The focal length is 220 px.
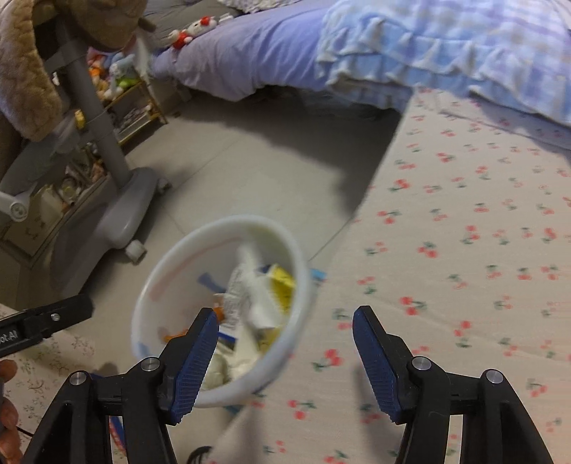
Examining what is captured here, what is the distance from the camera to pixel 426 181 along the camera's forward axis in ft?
0.706

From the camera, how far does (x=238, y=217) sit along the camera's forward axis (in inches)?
10.97

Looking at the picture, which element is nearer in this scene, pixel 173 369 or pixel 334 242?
pixel 173 369

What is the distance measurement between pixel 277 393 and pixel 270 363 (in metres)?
0.023

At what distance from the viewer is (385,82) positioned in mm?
321

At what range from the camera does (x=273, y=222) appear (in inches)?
9.90

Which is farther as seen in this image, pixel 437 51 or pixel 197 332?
pixel 437 51

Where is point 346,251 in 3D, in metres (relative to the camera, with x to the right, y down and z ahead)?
(0.051, 0.012, 0.200)

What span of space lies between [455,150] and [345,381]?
0.266m

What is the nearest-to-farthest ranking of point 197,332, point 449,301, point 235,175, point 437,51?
point 197,332, point 449,301, point 437,51, point 235,175

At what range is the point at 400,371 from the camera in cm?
6.6

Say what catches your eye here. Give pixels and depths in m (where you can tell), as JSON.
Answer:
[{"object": "cherry-print cloth", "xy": [464, 250], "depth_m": 0.165}, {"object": "white wrapper", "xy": [246, 282]}]

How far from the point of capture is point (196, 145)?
1.097 meters

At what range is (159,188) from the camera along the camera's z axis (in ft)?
2.777

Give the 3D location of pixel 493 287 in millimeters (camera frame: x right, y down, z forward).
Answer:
(163, 39, 139)

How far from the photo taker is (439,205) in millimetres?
196

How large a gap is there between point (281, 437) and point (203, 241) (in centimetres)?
22.8
